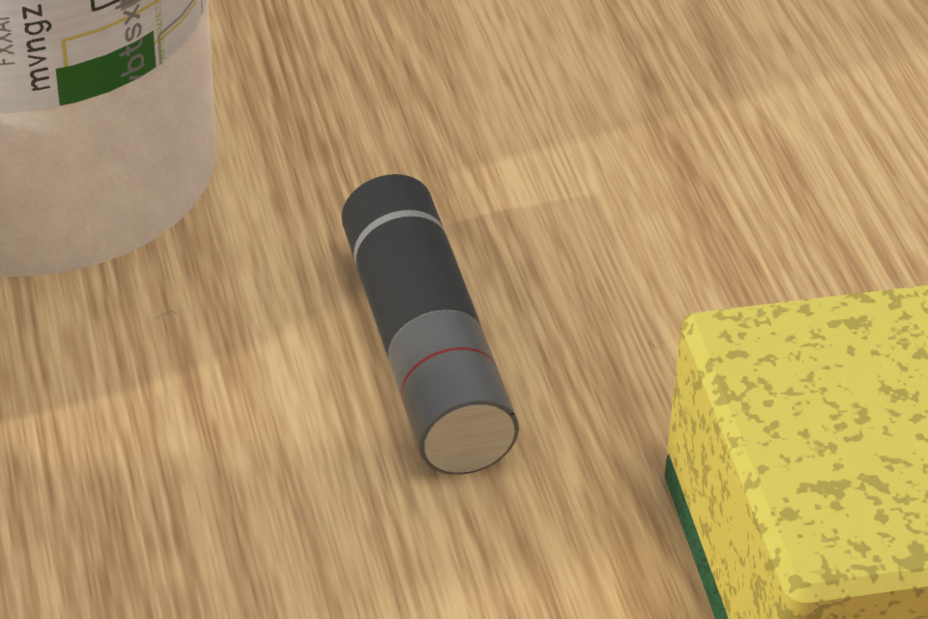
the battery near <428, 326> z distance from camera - 444 mm.
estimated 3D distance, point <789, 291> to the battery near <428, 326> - 79 mm.
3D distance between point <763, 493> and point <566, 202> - 128 mm.
